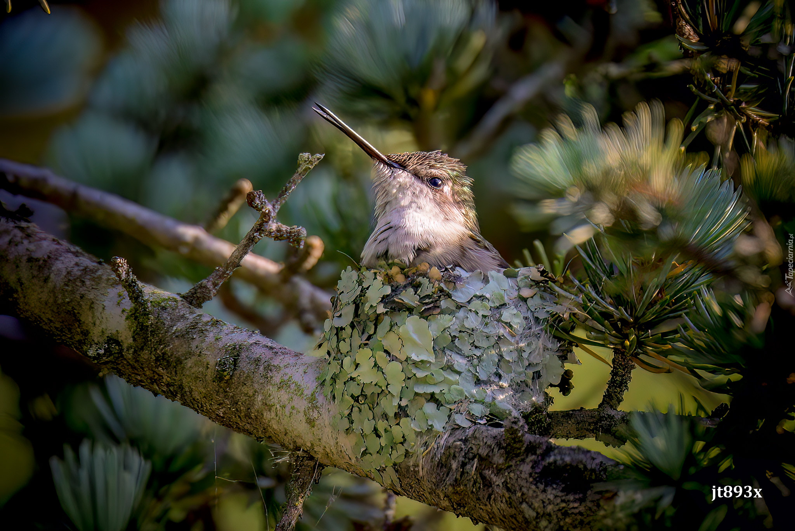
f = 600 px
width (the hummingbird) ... 0.029 m
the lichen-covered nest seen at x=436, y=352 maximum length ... 0.039 m
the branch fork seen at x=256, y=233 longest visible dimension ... 0.031 m
